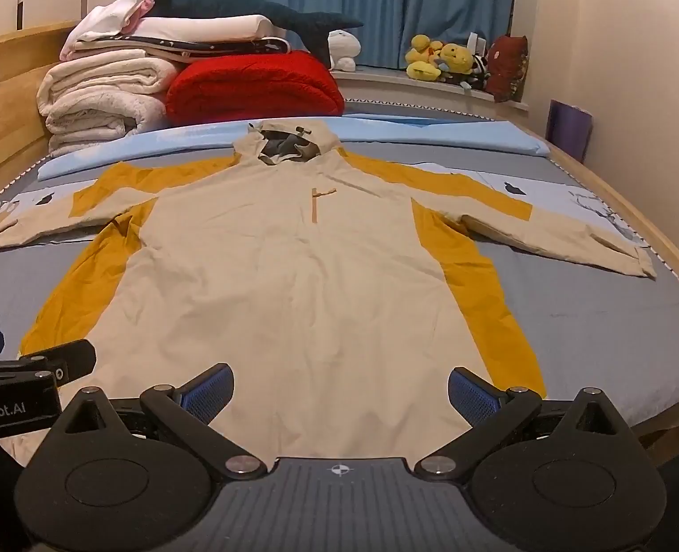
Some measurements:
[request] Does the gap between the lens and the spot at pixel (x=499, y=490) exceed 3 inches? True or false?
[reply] false
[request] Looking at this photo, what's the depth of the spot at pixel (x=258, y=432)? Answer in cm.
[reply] The camera is 24.9 centimeters from the spot at pixel (x=258, y=432).
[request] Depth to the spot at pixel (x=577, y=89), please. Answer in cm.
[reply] Around 113.8 centimeters.
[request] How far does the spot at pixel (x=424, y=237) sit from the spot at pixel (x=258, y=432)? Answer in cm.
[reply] Around 37.9 centimeters.
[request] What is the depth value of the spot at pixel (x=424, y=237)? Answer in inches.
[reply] Its depth is about 20.0 inches.
